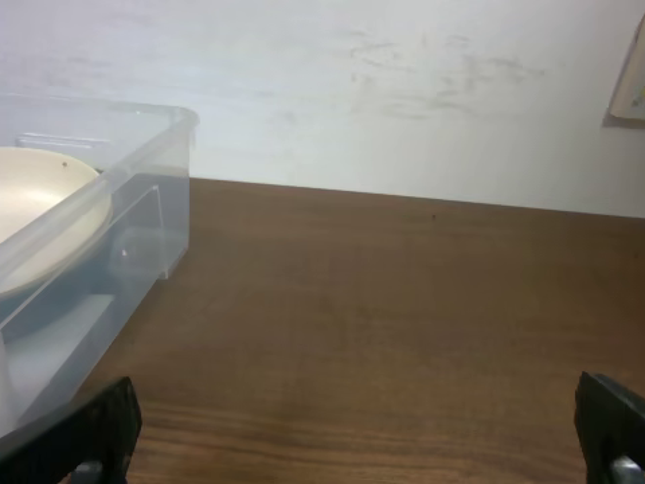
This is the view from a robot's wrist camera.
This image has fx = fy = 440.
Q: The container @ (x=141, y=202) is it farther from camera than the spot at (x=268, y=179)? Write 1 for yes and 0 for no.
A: 0
